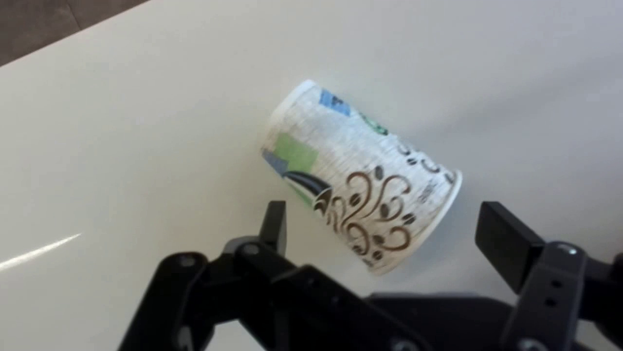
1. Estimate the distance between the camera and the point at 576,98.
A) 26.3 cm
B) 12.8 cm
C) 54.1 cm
A
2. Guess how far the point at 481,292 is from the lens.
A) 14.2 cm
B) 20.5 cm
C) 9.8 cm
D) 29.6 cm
D
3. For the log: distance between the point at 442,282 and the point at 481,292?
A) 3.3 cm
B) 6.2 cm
A
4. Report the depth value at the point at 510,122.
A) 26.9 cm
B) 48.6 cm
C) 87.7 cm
A
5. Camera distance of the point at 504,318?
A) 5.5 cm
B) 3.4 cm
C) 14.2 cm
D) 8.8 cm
D
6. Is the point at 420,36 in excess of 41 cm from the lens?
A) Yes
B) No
B
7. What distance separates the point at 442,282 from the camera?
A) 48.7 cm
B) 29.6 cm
B
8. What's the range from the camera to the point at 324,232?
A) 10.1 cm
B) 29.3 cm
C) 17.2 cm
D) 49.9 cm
B
